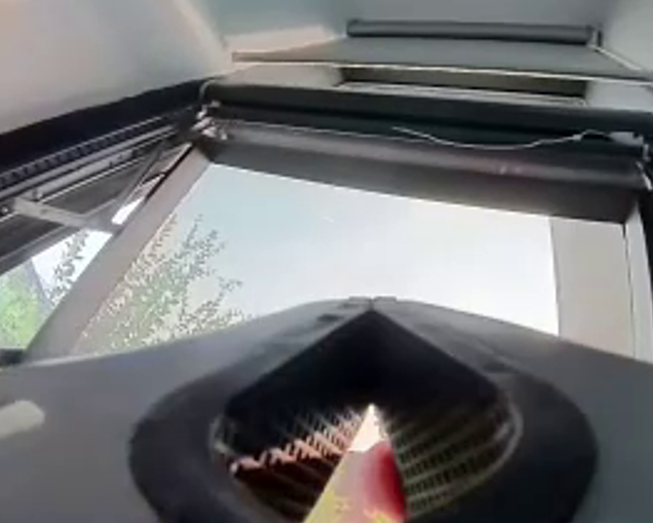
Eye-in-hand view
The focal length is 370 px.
**Question:** What's the camera's distance to the dark bar at (x=422, y=153)?
[A] 0.782 m [B] 0.456 m [C] 1.341 m
**Answer:** B

**Question:** What's the z-distance of the point at (x=474, y=207) from the camera?
[A] 0.469 m [B] 0.264 m [C] 0.834 m
**Answer:** A

**Question:** Which one is farther, camera-wise: the point at (x=193, y=1) or the point at (x=651, y=140)?
[A] the point at (x=193, y=1) [B] the point at (x=651, y=140)
**Answer:** A

**Question:** Looking at this photo, what's the depth of the point at (x=567, y=123)?
[A] 0.376 m [B] 0.787 m
**Answer:** A

**Question:** Would you say the point at (x=601, y=322) lies more than 0.25 m from where the camera is?
[A] No [B] Yes
**Answer:** B

**Question:** How much distance separates the camera from the point at (x=606, y=56)?
[A] 0.134 m [B] 0.368 m [C] 0.608 m [D] 0.222 m
**Answer:** C

